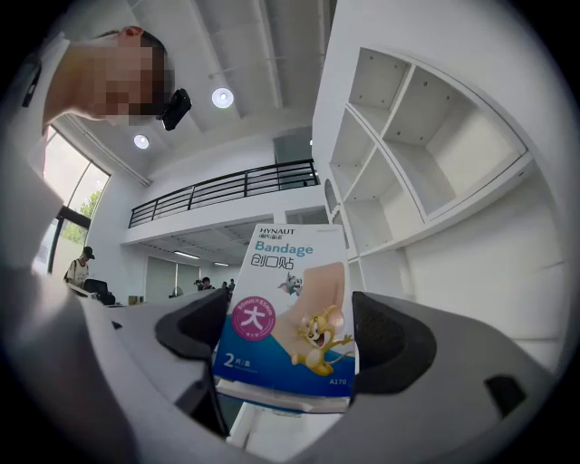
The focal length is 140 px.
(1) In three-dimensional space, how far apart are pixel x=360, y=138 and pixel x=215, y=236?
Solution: ~12.5 feet
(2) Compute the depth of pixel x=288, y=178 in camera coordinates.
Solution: ~9.3 feet
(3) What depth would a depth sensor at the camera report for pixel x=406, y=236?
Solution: ~1.1 feet
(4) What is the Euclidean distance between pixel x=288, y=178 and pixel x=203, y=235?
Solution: ~8.7 feet
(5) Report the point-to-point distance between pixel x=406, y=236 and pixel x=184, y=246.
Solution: ~16.9 feet
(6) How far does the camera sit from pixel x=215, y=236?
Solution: ~11.4 feet
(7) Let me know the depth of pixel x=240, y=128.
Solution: ~11.5 feet
